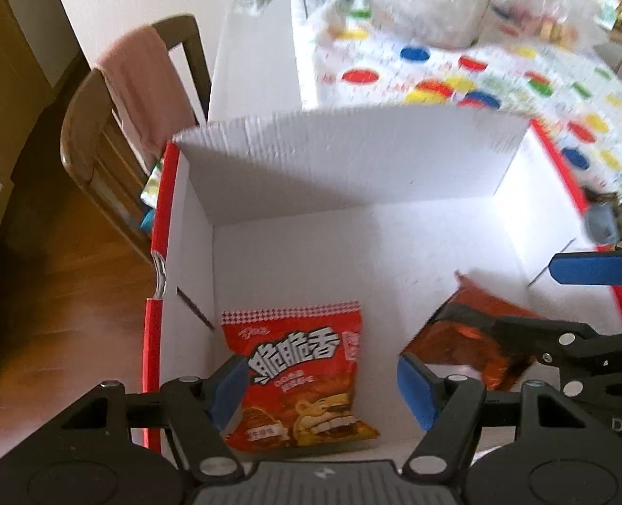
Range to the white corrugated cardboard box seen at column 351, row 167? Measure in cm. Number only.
27.0
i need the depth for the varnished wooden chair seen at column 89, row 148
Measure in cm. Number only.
42.6
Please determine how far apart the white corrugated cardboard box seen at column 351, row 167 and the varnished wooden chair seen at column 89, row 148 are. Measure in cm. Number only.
39.2
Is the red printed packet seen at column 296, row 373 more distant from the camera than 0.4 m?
no
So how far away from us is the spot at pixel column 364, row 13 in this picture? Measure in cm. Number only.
52.4
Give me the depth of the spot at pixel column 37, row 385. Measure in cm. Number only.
94.5
